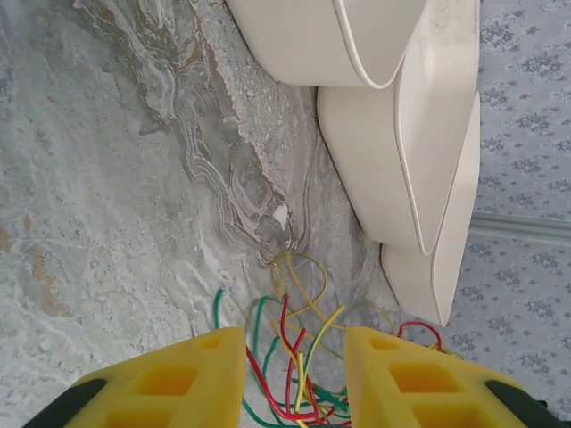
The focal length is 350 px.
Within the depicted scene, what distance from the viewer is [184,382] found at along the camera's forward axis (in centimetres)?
7.3

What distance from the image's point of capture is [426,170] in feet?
1.603

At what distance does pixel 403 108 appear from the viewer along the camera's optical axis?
1.633ft

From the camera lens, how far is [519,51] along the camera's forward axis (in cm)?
51.7

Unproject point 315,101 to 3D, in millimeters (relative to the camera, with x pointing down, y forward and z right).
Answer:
(-98, 301, 22)

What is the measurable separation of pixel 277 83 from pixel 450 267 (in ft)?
1.814

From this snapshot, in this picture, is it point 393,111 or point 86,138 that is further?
point 393,111

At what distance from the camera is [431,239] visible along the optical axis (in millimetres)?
425

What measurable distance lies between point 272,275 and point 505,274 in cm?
73.3

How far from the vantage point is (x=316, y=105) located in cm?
30.3

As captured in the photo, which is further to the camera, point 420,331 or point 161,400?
point 420,331

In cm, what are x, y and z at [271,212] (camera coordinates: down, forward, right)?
(-0.1, 26.8, -1.4)

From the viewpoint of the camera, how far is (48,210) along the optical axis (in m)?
0.140

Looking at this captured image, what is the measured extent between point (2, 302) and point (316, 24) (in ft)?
0.601

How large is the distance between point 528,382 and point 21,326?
832mm

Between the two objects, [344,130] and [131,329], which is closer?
[131,329]

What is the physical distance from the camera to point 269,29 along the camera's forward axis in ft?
0.635

